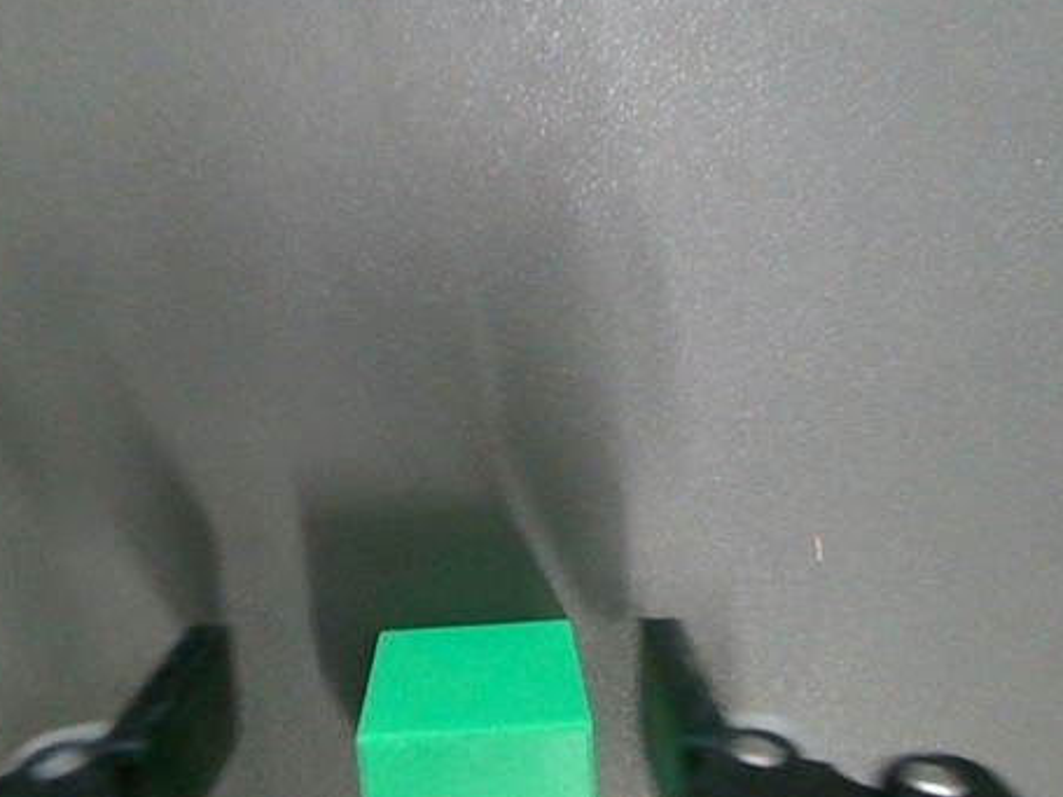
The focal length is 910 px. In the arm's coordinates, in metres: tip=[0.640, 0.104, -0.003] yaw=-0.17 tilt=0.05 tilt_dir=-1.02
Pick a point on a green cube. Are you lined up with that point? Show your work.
Green cube: at (470, 751)
Spot straight below the gripper: (438, 698)
Gap right in the picture ≈ 0.005 m
Gap up in the picture ≈ 0.011 m (measured in the arm's xy plane; from this camera angle, the point appears below the landing spot)
Picture right, in the arm's axes = (cos(yaw), sin(yaw)) = (cos(-0.17), sin(-0.17)) = (0.986, -0.169)
Picture up, in the arm's axes = (-sin(yaw), cos(yaw)) = (0.169, 0.986)
Move = gap right × picture right + gap up × picture up = 0.005 × (0.986, -0.169) + 0.011 × (0.169, 0.986) = (0.007, 0.010) m
Goal = tip + move = (0.640, 0.104) + (0.007, 0.010) = (0.647, 0.114) m
Length of the move = √(0.007² + 0.010²) = 0.012 m
Lined up (within 0.02 m)? 0.012 < 0.02, so yes
